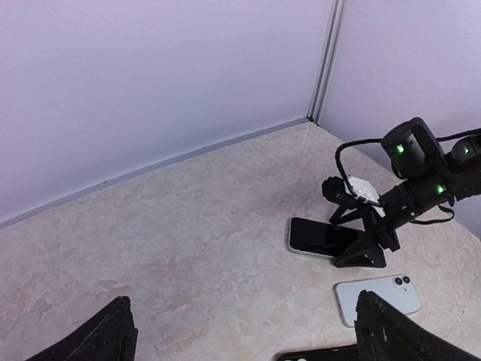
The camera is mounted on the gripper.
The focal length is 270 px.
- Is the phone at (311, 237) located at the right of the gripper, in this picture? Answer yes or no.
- Yes.
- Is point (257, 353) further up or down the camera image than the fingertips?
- Point (257, 353) is further down in the camera image.
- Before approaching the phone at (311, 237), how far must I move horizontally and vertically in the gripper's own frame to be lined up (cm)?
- Move 11.4 centimetres right and 17.8 centimetres down.
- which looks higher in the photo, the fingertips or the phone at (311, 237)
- In the photo, the phone at (311, 237) appears higher than the fingertips.
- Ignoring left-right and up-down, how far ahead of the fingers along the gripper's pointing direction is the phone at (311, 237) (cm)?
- Around 27.1 centimetres to go.
